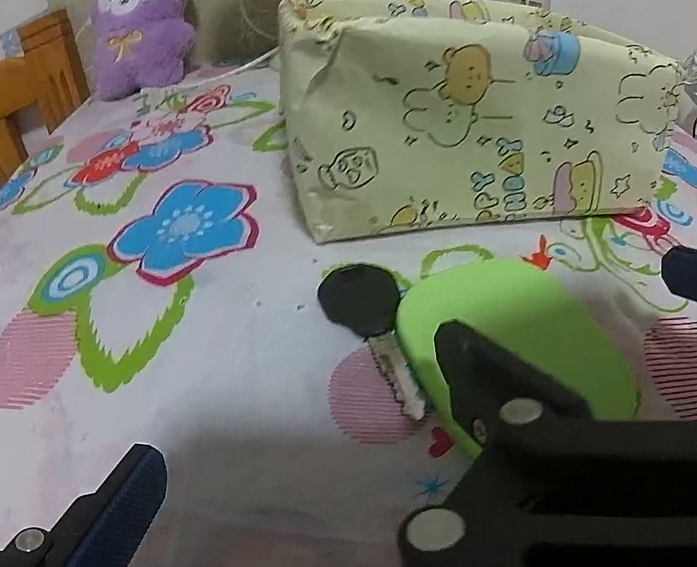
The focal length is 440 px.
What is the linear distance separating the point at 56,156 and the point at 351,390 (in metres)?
0.379

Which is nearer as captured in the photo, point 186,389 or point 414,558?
point 414,558

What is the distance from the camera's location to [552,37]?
14.0cm

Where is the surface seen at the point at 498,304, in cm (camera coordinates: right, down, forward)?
(5.6, 0.7, 15.6)

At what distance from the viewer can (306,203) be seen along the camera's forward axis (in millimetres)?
185

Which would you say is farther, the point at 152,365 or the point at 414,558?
the point at 152,365

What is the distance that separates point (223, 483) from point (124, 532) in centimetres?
4.3

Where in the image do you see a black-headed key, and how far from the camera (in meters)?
[358, 294], 0.170 meters

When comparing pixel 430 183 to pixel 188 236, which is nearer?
pixel 430 183

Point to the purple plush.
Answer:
(138, 19)

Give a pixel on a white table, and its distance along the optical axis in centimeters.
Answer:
(233,368), 15.0 centimeters

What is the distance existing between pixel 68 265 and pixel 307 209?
0.451ft

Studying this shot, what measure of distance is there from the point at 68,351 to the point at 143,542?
0.095 metres

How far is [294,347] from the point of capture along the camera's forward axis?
0.156 meters

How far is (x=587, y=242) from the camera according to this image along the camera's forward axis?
19.8cm

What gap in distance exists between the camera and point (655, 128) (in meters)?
0.174

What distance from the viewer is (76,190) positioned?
272mm

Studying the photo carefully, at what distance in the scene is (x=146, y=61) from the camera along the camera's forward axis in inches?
16.81

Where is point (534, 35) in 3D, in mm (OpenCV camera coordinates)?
(72, -98, 139)

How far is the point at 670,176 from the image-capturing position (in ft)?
0.867
